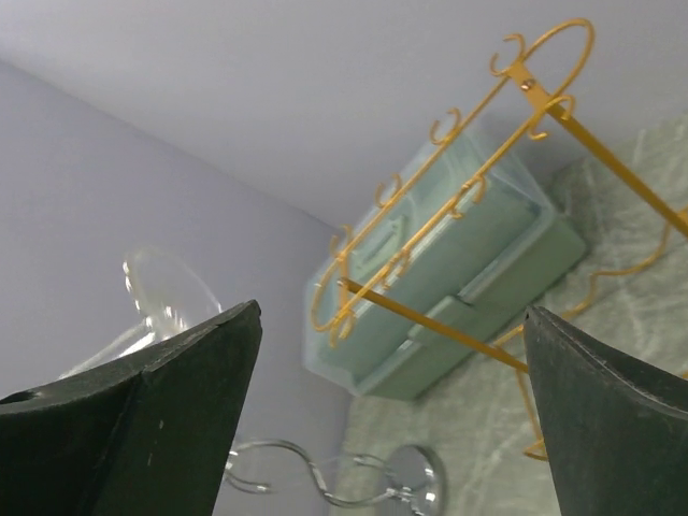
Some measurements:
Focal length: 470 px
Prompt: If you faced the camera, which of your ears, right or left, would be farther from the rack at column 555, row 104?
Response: right

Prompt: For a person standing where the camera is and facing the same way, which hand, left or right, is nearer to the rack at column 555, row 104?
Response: right

